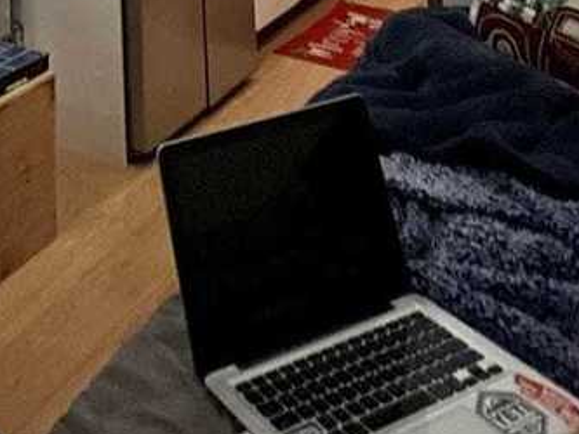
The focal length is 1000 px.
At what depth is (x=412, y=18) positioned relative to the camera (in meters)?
1.92

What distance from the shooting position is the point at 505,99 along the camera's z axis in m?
1.61

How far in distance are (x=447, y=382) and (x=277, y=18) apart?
2.76 metres

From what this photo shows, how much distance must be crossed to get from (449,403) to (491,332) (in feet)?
0.54

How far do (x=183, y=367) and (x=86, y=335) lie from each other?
0.92 metres

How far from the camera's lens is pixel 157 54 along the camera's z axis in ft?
8.60

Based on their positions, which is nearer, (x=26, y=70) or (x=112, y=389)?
(x=112, y=389)

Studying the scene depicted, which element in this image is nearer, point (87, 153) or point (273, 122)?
point (273, 122)

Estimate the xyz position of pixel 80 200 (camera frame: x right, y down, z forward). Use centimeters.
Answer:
(-52, -4, 247)

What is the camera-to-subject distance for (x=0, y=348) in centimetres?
191

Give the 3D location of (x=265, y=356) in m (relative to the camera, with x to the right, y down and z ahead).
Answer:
(-0.03, 0.15, 1.09)

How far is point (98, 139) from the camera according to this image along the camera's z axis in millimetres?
2681

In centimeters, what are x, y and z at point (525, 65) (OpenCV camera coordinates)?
(40, -26, 176)

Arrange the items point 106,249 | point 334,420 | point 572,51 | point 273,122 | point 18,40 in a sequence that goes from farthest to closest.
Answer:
point 18,40
point 106,249
point 572,51
point 273,122
point 334,420

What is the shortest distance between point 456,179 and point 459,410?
0.49m

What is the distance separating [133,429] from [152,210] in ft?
4.82

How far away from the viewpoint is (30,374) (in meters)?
1.84

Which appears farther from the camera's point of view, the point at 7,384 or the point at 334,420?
the point at 7,384

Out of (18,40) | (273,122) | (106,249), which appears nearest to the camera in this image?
(273,122)

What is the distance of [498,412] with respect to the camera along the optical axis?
3.39 ft

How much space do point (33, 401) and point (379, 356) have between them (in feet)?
2.87

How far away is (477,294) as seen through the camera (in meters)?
1.23

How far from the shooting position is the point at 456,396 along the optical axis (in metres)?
1.05
